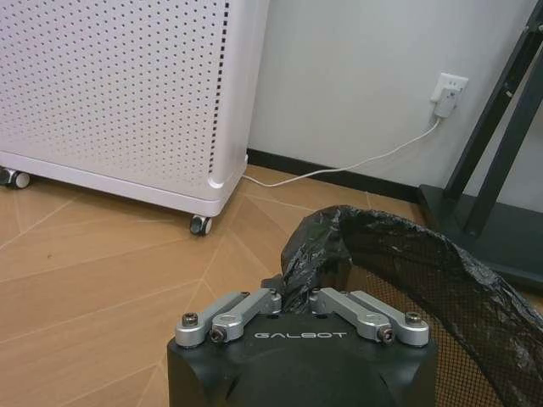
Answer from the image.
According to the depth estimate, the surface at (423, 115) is 107.1 cm from the camera.
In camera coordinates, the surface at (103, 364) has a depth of 49.9 cm.
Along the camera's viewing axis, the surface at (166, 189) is 76.6 cm out.
